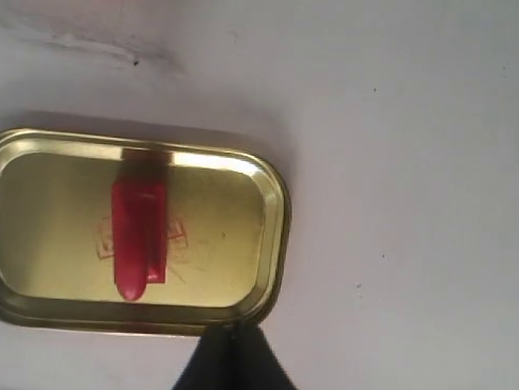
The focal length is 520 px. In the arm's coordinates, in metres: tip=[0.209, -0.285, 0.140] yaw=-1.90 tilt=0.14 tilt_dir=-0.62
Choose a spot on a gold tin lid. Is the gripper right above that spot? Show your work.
Gold tin lid: pixel (39, 227)
Where the gripper would land: (217, 239)
Gap right in the picture ~ -0.076 m
Gap up in the picture ~ 0.007 m
Picture right, in the arm's axes = (cos(yaw), sin(yaw)) = (cos(-1.90), sin(-1.90)) = (-0.323, -0.946)
Picture up, in the arm's axes = (-sin(yaw), cos(yaw)) = (0.946, -0.323)
Move = gap right * picture right + gap up * picture up = -0.076 * (-0.323, -0.946) + 0.007 * (0.946, -0.323) = (0.031, 0.070) m
Goal = tip + move = (0.209, -0.285) + (0.031, 0.070) = (0.240, -0.215) m
Length of the move = sqrt(0.031**2 + 0.070**2) = 0.077 m
Lined up (within 0.02 m)? 0.077 >= 0.02, so no
